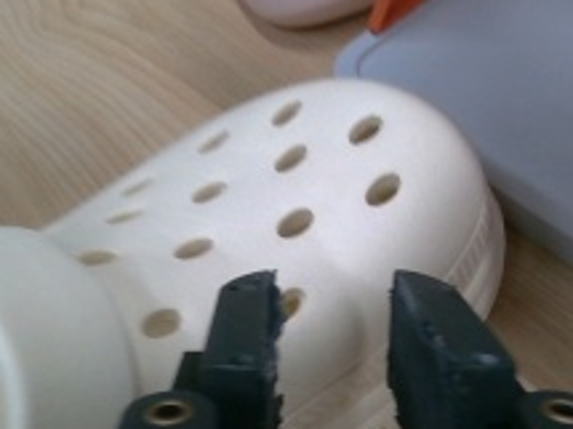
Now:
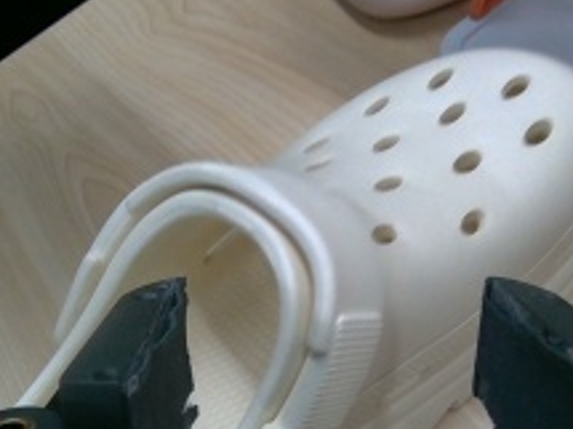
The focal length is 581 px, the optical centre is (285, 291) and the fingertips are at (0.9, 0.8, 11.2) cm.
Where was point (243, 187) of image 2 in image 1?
out of view
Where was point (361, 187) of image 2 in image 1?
[157, 253]
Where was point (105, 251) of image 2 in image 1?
out of view
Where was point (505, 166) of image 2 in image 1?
[338, 231]
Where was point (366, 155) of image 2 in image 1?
[181, 207]
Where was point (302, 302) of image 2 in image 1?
out of view
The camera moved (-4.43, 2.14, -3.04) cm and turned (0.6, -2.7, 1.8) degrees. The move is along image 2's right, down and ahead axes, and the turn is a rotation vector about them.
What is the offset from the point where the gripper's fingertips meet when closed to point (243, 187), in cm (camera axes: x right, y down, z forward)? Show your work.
In image 1: out of view, so can't triangulate
Estimated depth: about 13.2 cm
Right of the camera = (x - centre x) * depth / focal length = (243 - 285) * 13.2 / 581 = -1.0 cm
Down from the camera = (y - centre y) * depth / focal length = (187 - 291) * 13.2 / 581 = -2.4 cm
Offset = (right, down, depth) - fingertips = (-1.0, -2.4, 13.2) - (0.9, 0.8, 11.2) = (-1.9, -3.2, 2.0) cm
Between the fingers? no
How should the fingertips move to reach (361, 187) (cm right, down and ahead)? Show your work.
In image 1: (157, 253)
Lens distortion: small
With the camera's turn undone = (157, 253) rotated by (-0.6, 2.7, -1.8) degrees = (184, 263)
Parallax in x = 184 - 361 = -177 px
Pixels from centre = 184 - 285 = -101 px
Depth = (focal length * move right - pixels from centre * move ahead) / parallax = (581 * (-4.43) - (-101) * (-3.04)) / (-177) = (-2573.83 - 307.04) / (-177) = -2880.87 / (-177) = 16.3 cm
Right of the camera = (x - centre x) * depth / focal length = (361 - 285) * 16.3 / 581 = 2.1 cm
Down from the camera = (y - centre y) * depth / focal length = (187 - 291) * 16.3 / 581 = -2.9 cm
Offset = (right, down, depth) - fingertips = (2.1, -2.9, 16.3) - (0.9, 0.8, 11.2) = (1.2, -3.7, 5.1) cm
Between the fingers? no
